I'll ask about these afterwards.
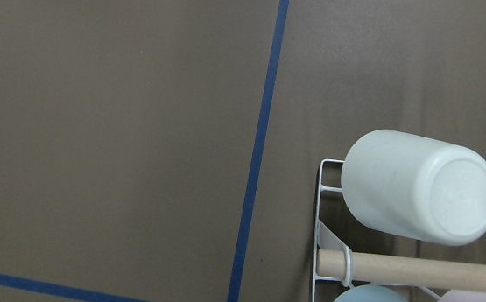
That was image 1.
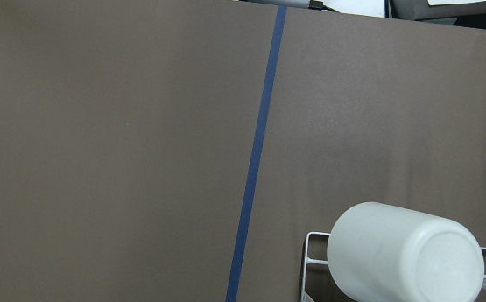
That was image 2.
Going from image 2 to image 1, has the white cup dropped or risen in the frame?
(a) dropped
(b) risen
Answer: b
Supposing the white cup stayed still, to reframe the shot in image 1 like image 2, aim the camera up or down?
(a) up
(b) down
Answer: a
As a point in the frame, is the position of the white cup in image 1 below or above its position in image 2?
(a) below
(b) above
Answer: b
